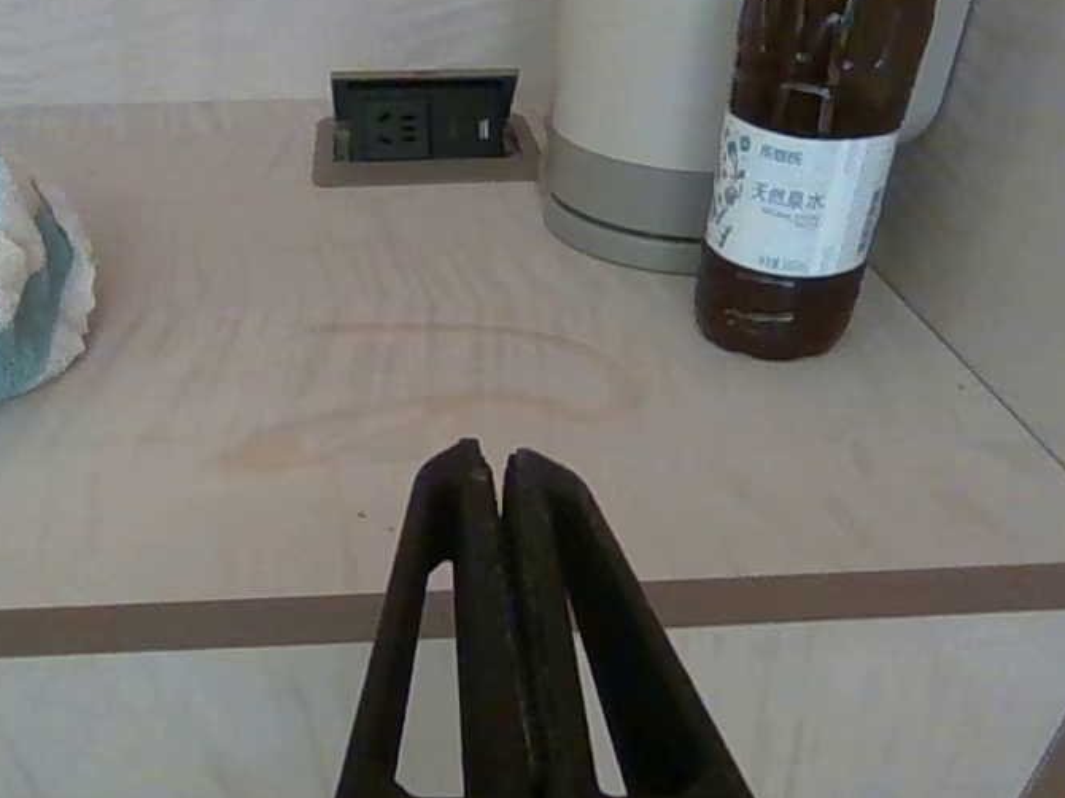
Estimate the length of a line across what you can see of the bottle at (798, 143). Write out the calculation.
True size: about 5.8 cm
Edges: (724, 130), (890, 161)
Size in the image = sqrt((890 - 724)^2 + (161 - 130)^2) = 169 px
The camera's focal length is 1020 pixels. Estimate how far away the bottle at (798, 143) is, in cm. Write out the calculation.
Depth = focal length * true size / size in the image = 1020 * 5.8 / 169 = 35.0 cm
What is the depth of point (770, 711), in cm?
33.9
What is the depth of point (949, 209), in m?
0.405
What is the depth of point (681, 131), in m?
0.431
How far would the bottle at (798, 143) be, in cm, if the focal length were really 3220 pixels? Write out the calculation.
Depth = focal length * true size / size in the image = 3220 * 5.8 / 169 = 110.5 cm
